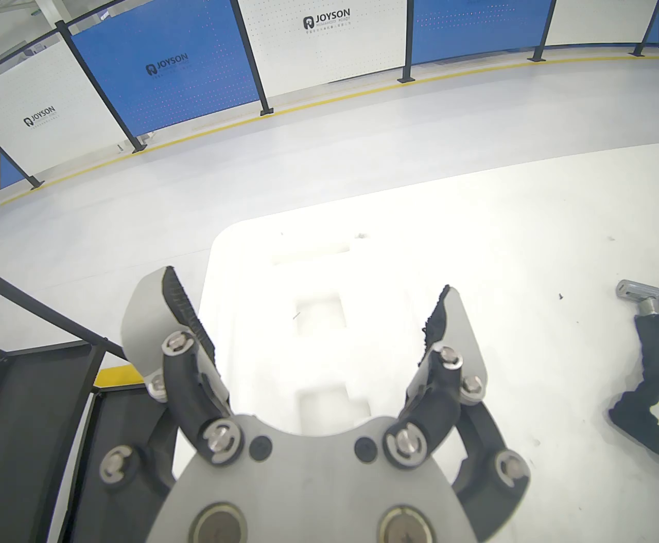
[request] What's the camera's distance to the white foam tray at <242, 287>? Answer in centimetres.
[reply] About 26.4 centimetres from the camera.
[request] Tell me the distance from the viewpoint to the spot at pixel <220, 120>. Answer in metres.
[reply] Somewhere near 2.499 metres.
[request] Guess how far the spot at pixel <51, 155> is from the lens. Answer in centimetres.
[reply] Somewhere near 236.9 centimetres.
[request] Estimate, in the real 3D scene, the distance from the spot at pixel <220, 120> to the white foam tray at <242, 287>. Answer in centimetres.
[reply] Looks like 291.0 centimetres.
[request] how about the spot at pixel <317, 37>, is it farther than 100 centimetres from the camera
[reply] Yep
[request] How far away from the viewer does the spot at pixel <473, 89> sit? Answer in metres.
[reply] Somewhere near 2.047 metres.
